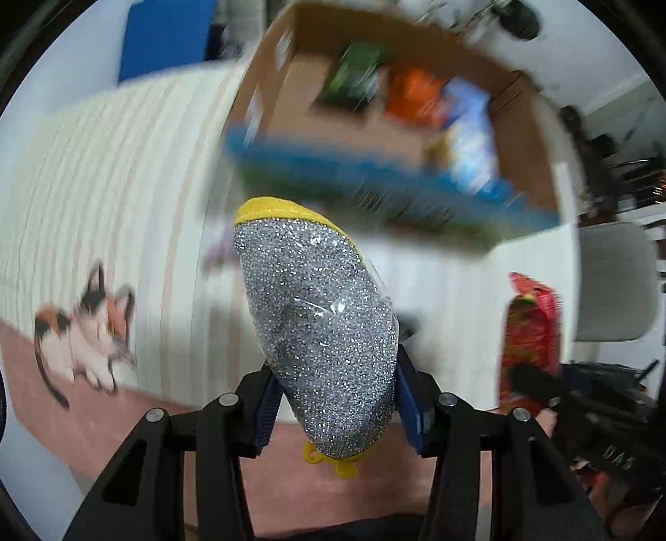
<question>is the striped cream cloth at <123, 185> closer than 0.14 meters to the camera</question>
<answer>no</answer>
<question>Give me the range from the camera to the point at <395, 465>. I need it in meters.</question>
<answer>0.244 meters</answer>
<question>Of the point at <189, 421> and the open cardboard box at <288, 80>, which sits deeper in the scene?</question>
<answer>the open cardboard box at <288, 80></answer>
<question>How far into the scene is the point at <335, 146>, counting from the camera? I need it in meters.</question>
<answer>0.255 meters</answer>
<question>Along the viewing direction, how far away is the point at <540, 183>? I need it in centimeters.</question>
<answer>19.0 centimeters</answer>
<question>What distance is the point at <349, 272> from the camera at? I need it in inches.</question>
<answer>3.4 inches</answer>
